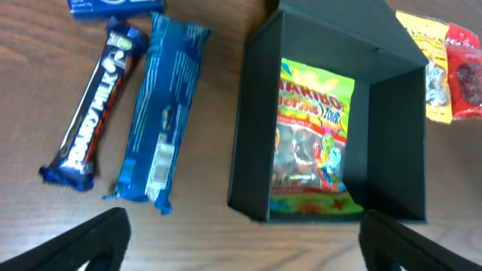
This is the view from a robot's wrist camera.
- the blue packet at pixel column 178, row 38 camera range: 21.3 cm
- the blue packet at pixel column 178, row 38 lateral offset from jaws: Left 5.6 cm
